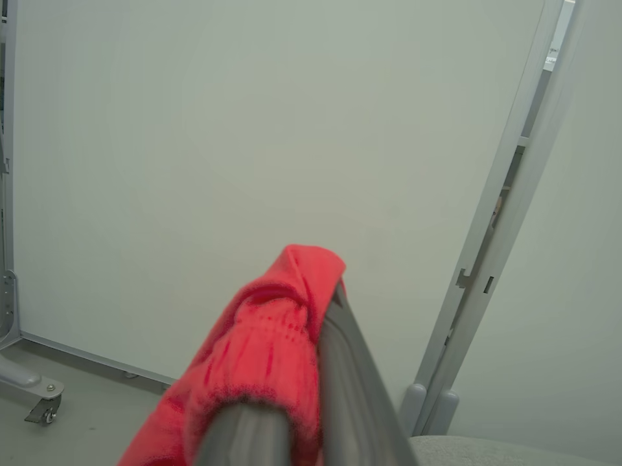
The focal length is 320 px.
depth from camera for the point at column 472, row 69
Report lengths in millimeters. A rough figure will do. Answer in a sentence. The scene depth at the point at column 472, row 69 is 543 mm.
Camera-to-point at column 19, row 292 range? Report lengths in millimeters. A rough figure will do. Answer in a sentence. The range from the camera to the point at column 19, row 292 is 728 mm.
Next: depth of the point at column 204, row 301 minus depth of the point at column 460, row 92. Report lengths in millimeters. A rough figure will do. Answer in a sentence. The extra depth of the point at column 204, row 301 over the point at column 460, row 92 is 126 mm.
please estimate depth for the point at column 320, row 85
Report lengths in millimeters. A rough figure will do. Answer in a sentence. Looking through the camera, the point at column 320, row 85 is about 573 mm away.
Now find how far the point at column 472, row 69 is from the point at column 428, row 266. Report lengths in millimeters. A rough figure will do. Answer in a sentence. A straight line from the point at column 428, row 266 to the point at column 472, row 69 would be 342 mm long.
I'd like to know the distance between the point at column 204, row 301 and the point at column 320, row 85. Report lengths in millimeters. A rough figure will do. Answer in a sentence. The straight-line distance between the point at column 204, row 301 and the point at column 320, row 85 is 491 mm.
